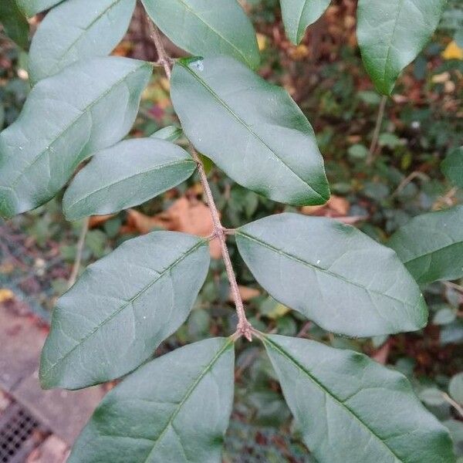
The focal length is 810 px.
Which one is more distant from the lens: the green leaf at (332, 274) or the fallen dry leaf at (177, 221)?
the fallen dry leaf
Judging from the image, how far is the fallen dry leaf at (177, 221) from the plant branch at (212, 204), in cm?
29.3 centimeters
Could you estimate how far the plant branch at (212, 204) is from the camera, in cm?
24.0 centimeters
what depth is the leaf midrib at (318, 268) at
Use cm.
21.8 centimeters
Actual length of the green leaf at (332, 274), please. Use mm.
56 millimeters
